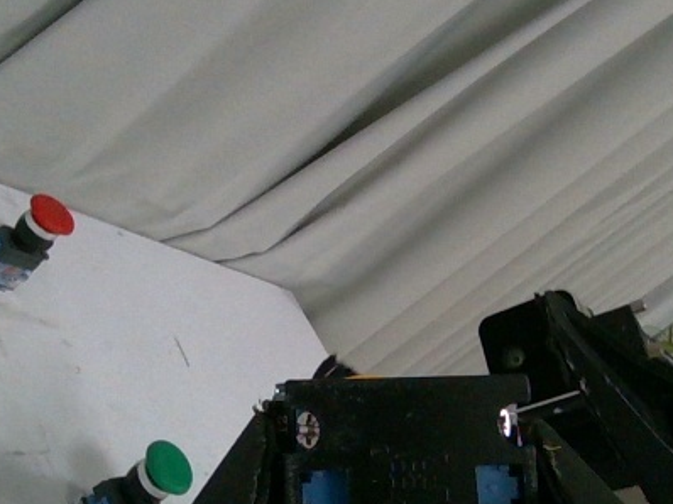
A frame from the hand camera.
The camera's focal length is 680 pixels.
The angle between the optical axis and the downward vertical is 78 degrees.
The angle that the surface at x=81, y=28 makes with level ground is 87 degrees.
